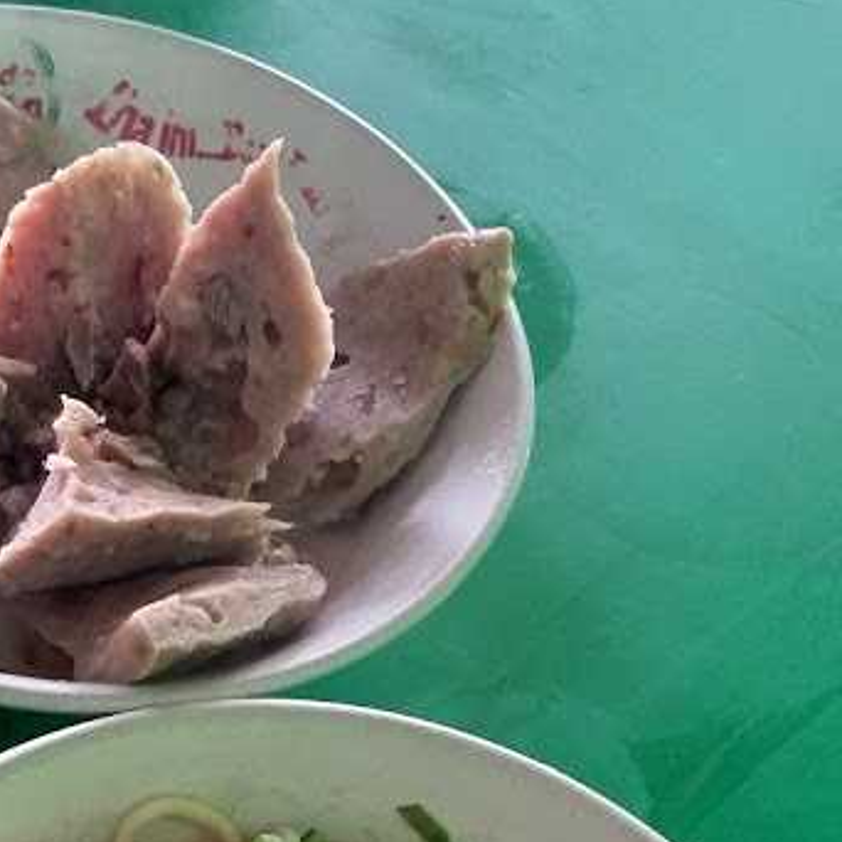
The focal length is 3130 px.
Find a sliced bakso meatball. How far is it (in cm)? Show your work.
Position in the image: (240, 338)
Opposite edges: (215, 488), (276, 141)
Size in pixels = √((276 - 215)² + (488 - 141)²) = 352 px
Actual size ≈ 5.0 cm
Distance from the camera = focal length × actual size / size in pixels = 3130 × 5.0 / 352 = 44.5 cm
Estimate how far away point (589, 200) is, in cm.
55.1
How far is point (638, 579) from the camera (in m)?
0.49
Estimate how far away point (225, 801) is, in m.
0.40
